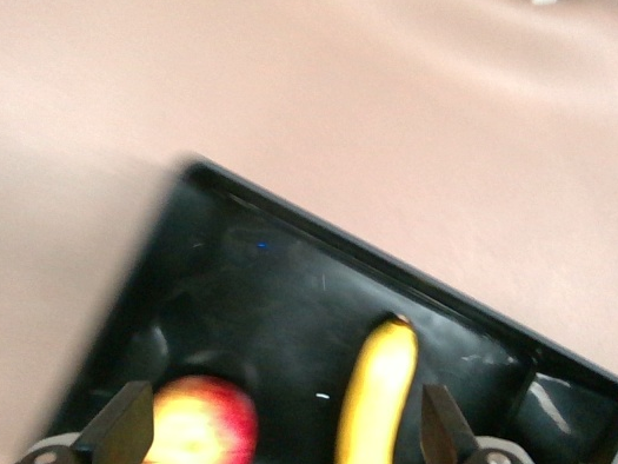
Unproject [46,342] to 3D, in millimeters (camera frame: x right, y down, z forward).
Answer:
(-202, 85, 351)

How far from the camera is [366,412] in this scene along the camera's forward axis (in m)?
0.329

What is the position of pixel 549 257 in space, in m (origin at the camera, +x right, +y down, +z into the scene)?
(0.201, 0.021, 0.376)

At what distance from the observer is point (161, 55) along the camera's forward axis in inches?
13.95

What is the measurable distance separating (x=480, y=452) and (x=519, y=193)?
1.009ft

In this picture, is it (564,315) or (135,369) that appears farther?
(564,315)

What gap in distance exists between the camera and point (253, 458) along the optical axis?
35.9 cm

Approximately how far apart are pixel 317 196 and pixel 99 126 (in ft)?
0.578

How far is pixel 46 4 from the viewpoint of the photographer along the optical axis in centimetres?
34.9

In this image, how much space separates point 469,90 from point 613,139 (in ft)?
0.435

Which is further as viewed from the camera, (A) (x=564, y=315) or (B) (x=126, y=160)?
(A) (x=564, y=315)

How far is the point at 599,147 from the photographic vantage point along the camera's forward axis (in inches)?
14.86

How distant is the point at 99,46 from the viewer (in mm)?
352

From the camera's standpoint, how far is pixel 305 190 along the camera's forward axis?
36.2 centimetres

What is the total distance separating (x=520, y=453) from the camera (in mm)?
108

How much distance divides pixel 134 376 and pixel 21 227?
0.468 ft

